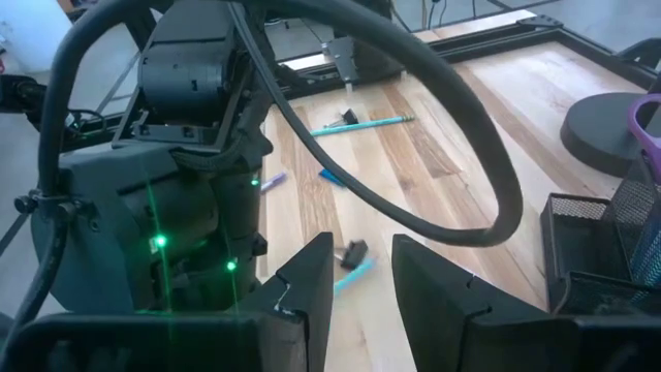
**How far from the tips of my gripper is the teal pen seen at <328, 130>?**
17.6 inches.

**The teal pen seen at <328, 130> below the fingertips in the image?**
No.

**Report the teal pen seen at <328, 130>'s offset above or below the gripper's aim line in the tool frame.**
Down 1.9 inches.

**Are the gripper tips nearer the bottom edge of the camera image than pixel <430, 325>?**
No.

